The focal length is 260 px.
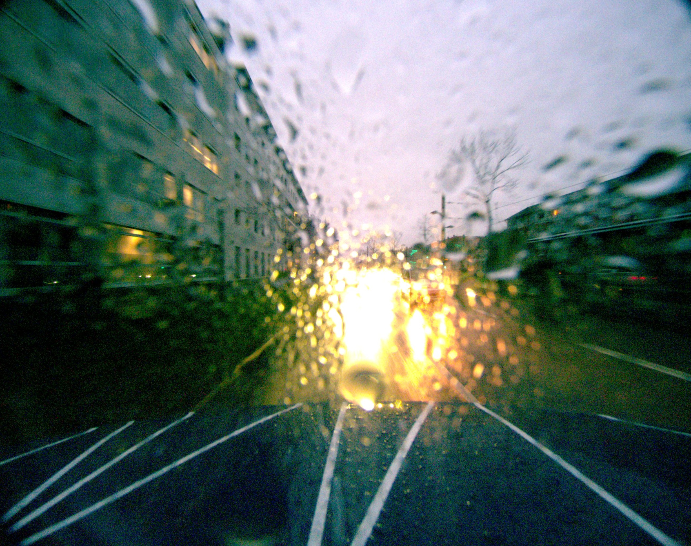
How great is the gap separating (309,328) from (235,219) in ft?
62.0

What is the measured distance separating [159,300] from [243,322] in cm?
510

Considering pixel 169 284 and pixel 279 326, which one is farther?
pixel 169 284

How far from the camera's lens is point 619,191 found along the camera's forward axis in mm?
39976

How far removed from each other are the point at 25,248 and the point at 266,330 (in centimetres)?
1110

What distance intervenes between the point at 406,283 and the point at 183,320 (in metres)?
9.74

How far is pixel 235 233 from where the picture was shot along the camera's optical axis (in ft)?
76.0

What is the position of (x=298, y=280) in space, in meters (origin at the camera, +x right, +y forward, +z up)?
(-4.58, 25.09, -0.75)

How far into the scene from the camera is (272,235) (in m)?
35.6

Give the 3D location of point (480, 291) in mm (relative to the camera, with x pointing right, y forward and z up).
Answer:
(7947, 15123, -1077)

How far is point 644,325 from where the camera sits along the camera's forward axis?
20.6ft

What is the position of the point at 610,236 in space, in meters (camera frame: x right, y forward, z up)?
(9.17, 8.86, 1.26)

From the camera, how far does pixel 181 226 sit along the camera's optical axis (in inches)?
600

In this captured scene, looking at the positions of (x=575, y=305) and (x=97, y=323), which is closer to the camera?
(x=97, y=323)

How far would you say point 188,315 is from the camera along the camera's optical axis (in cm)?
695

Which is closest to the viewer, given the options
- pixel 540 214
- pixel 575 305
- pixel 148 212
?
pixel 575 305

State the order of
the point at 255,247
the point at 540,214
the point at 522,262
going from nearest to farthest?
the point at 522,262
the point at 255,247
the point at 540,214

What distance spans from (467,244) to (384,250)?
16.6 metres

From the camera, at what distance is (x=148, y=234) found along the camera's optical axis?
14.0 meters

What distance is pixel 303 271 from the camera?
6520 centimetres

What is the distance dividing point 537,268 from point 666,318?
486 cm

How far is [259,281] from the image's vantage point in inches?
963

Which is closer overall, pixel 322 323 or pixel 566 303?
pixel 322 323
